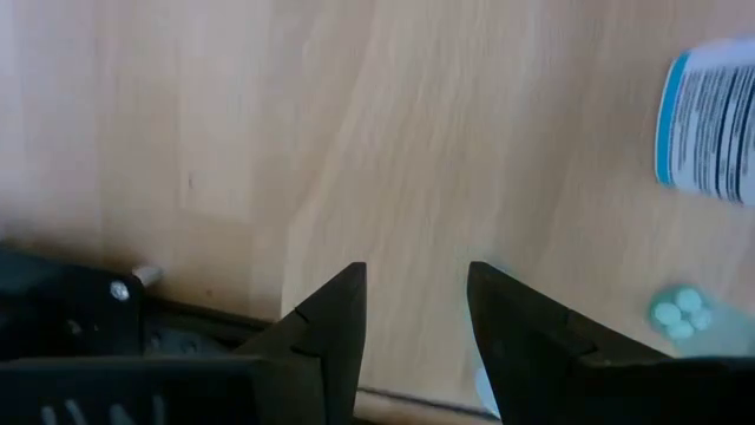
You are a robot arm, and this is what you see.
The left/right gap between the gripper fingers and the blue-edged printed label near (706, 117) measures 8.6 centimetres right.
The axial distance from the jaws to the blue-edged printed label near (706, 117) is 1.9 centimetres.
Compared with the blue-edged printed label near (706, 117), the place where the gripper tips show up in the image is lower.
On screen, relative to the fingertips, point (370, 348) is lower.
